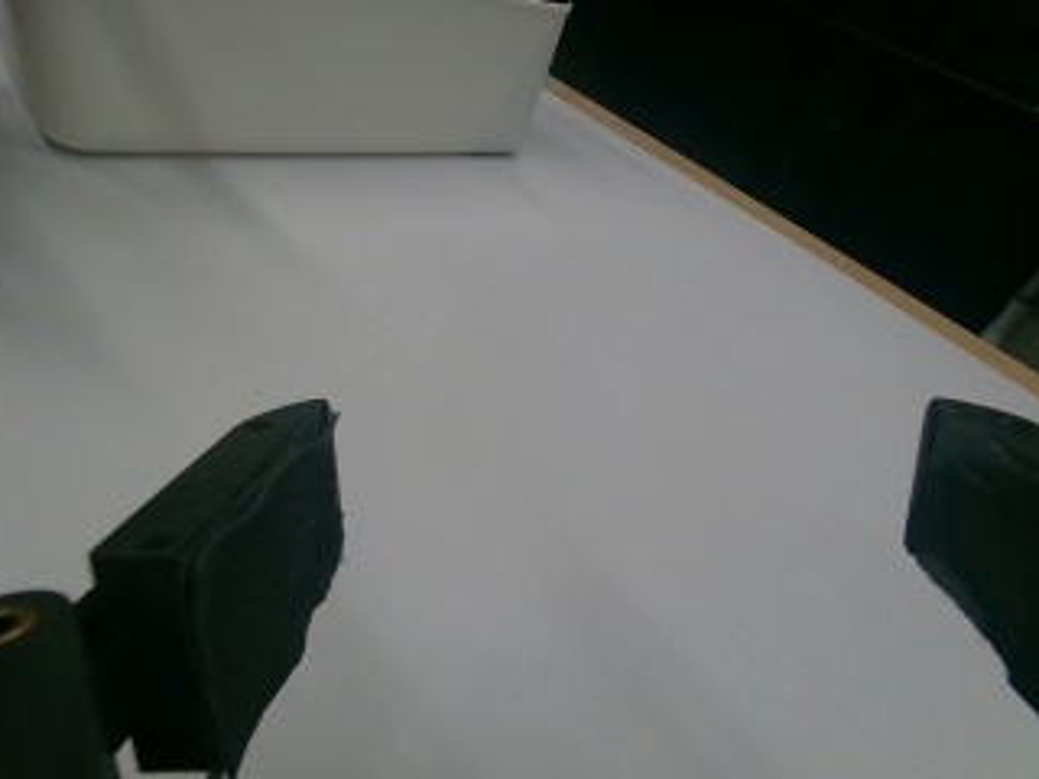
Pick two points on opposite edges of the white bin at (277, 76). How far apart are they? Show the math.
Actual size: about 26.4 cm
Edge pixels: (14, 77), (547, 77)
Size in pixels = 547 - 14 = 533 px
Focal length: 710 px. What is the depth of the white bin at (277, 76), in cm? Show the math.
Depth = focal length * actual size / size in pixels = 710 * 26.4 / 533 = 35.2 cm
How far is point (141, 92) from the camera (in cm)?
30.2
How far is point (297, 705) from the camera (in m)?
0.16
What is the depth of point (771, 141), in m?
1.55
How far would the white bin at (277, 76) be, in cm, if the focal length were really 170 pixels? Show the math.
Depth = focal length * actual size / size in pixels = 170 * 26.4 / 533 = 8.4 cm
